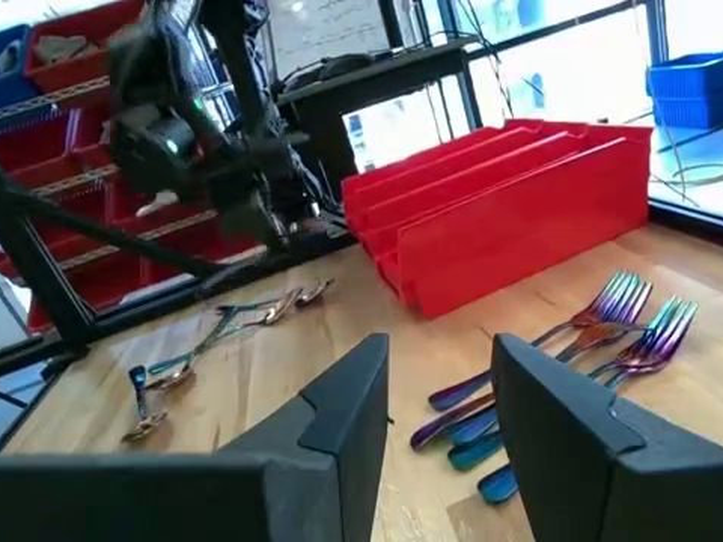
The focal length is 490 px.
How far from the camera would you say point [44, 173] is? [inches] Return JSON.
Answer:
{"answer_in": 83.1}
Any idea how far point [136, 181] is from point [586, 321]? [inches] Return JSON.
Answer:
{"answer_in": 16.8}
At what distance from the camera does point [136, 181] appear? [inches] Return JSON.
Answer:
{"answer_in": 19.1}
